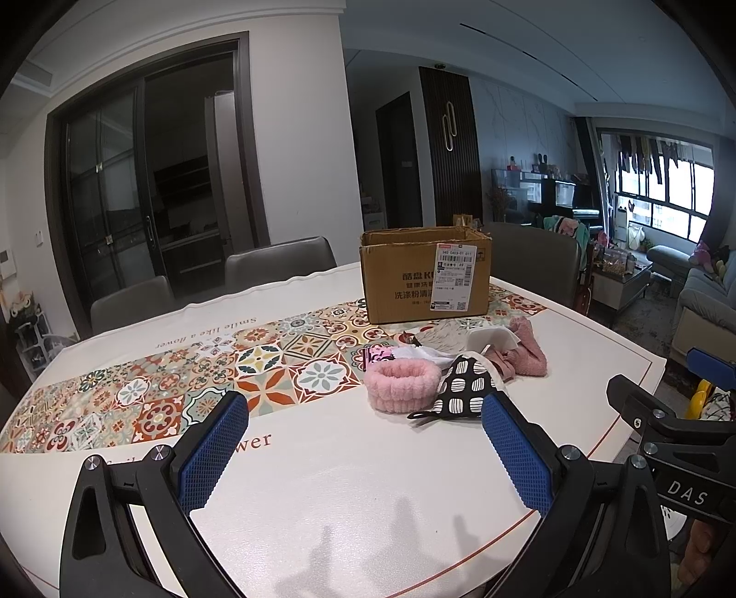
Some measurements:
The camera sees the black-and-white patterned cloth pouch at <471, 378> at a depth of 11.8 inches.
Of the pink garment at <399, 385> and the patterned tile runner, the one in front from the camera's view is the pink garment.
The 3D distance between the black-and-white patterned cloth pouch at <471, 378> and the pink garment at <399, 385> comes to 3.3 inches.
